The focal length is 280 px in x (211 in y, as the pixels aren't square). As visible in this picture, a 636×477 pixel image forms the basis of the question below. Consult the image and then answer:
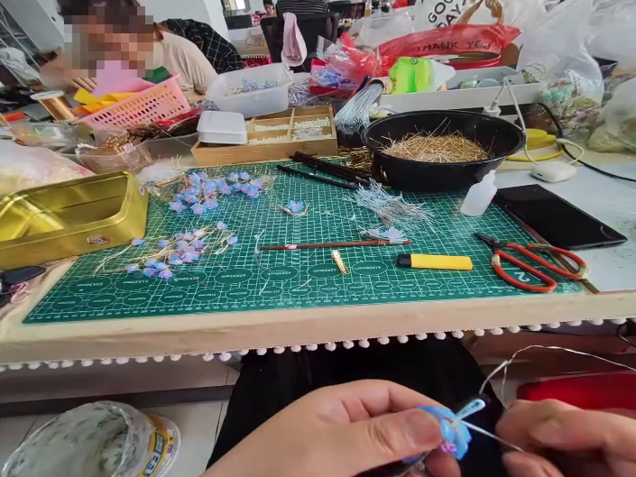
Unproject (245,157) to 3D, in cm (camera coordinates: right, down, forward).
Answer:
(-14.8, -21.6, 61.3)

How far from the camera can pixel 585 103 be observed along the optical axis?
0.547 meters

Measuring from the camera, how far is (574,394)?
2.408 ft

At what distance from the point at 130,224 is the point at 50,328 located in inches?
7.67

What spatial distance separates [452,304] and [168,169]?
63.1 cm

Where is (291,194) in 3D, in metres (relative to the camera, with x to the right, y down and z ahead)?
(-0.045, -0.095, 0.493)

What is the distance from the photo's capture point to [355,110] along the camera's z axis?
542 mm

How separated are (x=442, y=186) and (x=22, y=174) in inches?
28.26

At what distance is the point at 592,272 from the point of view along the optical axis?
0.970 ft

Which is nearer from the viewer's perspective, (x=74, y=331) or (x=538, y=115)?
(x=74, y=331)

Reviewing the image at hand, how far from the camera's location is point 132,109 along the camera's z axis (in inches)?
25.10

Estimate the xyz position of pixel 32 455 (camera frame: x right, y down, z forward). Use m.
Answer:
(-0.697, 0.704, 0.618)

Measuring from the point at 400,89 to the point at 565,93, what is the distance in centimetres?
29.7

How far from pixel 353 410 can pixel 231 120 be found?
2.337ft

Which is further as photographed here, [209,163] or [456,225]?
[209,163]

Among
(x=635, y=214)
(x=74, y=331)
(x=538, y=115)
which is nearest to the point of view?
(x=74, y=331)

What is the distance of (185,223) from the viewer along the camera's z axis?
0.448m

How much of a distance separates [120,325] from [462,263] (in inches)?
15.14

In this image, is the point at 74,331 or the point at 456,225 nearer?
the point at 74,331

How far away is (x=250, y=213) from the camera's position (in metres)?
0.454

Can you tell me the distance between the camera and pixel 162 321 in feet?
0.942

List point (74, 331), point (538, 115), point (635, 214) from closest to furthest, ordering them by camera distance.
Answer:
point (74, 331) < point (635, 214) < point (538, 115)

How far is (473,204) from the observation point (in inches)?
15.57
